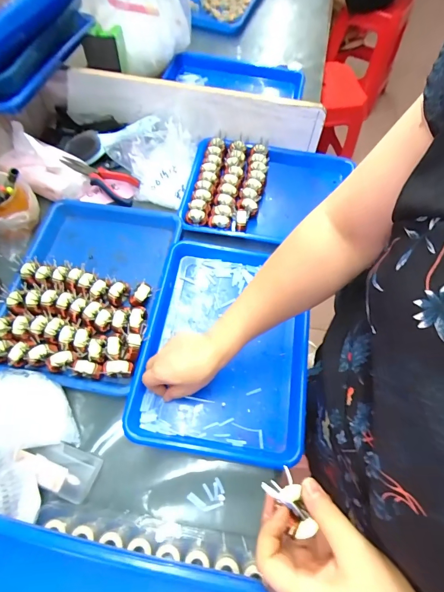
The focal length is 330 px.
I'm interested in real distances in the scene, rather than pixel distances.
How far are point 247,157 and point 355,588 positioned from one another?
2.242 ft

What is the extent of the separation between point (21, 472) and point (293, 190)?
0.648 m

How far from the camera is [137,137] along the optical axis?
24.41 inches

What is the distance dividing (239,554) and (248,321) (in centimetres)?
27.2

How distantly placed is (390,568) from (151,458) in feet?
1.039

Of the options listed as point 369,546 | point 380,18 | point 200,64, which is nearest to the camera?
point 369,546

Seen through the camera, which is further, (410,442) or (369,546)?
(369,546)

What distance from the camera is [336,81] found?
117.6 centimetres

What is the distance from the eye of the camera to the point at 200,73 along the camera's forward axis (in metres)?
0.823

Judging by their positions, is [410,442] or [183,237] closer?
[410,442]

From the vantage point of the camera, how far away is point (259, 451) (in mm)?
457

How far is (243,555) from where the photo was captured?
0.388m

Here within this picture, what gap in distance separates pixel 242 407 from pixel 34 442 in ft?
0.929

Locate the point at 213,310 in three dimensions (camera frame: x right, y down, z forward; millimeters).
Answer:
(-15, 25, 552)

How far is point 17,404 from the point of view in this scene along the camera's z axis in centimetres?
45.2

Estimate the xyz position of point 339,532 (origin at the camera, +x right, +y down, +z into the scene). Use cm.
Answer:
(9.1, 18.4, 25.7)

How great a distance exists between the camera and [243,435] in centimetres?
46.9

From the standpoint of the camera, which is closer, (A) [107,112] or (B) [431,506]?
(B) [431,506]

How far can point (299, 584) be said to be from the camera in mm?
242

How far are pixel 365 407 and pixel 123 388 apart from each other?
32.9 cm

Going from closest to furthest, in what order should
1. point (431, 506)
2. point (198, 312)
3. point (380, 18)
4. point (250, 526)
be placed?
point (431, 506), point (250, 526), point (198, 312), point (380, 18)

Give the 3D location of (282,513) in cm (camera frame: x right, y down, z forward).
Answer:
(5.0, 18.2, 27.7)

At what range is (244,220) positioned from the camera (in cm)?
60.7
